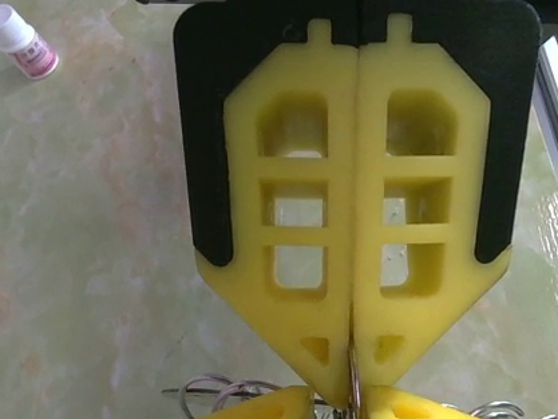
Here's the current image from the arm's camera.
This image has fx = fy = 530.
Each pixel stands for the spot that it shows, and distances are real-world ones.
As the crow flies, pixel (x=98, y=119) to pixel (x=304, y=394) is 14 inches.
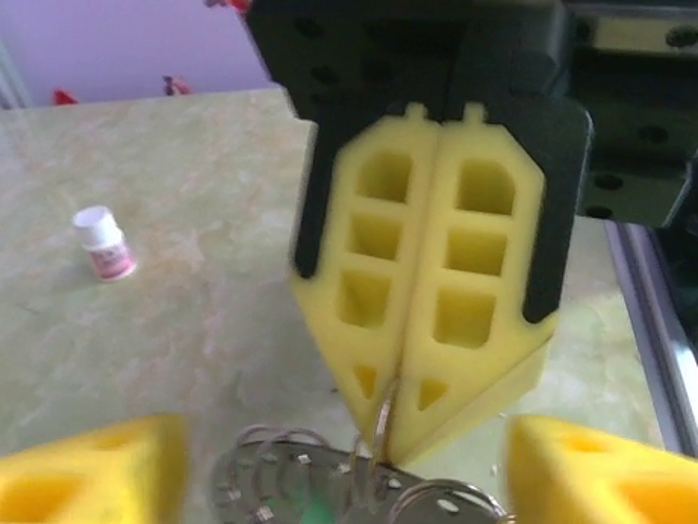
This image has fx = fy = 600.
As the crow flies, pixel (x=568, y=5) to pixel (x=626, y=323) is 10 inches.
